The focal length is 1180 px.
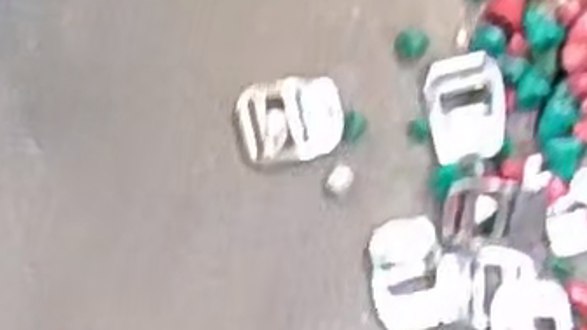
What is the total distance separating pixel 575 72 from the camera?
0.456 metres

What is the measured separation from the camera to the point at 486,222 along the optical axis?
0.452m

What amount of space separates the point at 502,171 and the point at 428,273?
0.048 metres

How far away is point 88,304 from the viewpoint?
43.6 cm

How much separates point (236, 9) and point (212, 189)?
0.072 m

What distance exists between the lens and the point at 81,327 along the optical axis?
0.434 m

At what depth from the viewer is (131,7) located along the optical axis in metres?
0.445

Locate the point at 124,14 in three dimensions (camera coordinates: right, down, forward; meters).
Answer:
(-0.063, -0.056, 0.444)

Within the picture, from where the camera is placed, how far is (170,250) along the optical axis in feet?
1.465

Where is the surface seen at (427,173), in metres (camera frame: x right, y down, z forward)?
(0.051, 0.004, 0.460)

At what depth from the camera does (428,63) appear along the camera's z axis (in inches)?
18.34

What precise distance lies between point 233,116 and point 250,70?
0.019m

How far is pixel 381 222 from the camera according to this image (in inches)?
17.96

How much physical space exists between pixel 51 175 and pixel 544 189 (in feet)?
0.612

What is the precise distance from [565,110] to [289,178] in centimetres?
10.8

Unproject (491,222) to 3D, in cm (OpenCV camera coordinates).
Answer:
(7.5, 2.2, 45.1)

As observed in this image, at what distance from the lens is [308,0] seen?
1.545 feet

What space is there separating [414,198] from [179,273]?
9.5cm
